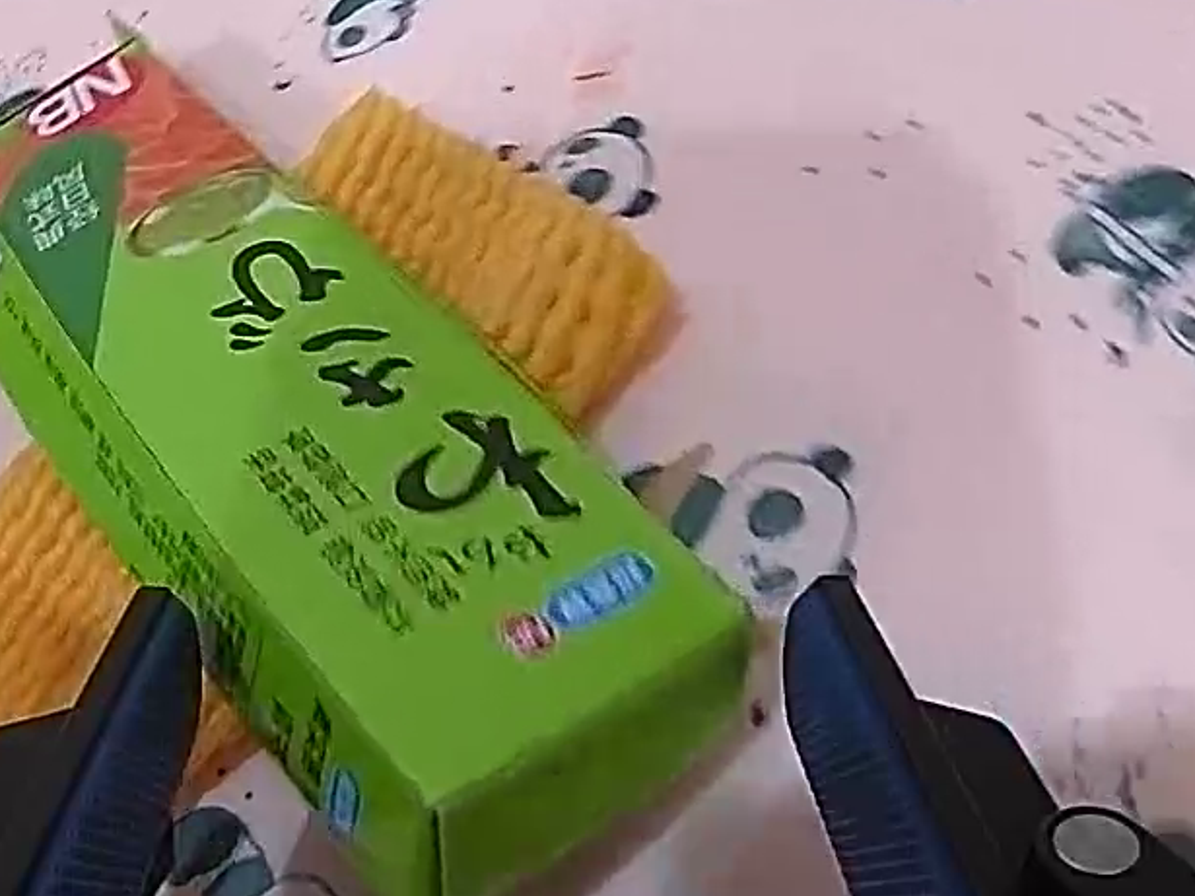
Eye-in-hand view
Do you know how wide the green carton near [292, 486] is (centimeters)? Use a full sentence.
The width of the green carton near [292, 486] is 4.7 cm.
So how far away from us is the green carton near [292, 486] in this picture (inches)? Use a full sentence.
Looking through the camera, the green carton near [292, 486] is about 4.9 in away.
